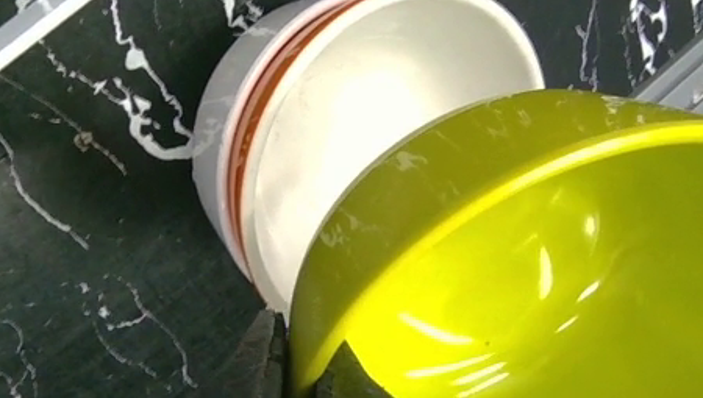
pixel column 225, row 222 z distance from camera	8 in
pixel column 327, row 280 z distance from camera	4 in
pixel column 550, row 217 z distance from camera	7 in
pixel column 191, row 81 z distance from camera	9 in
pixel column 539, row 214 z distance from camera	7 in
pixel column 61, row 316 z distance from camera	9 in
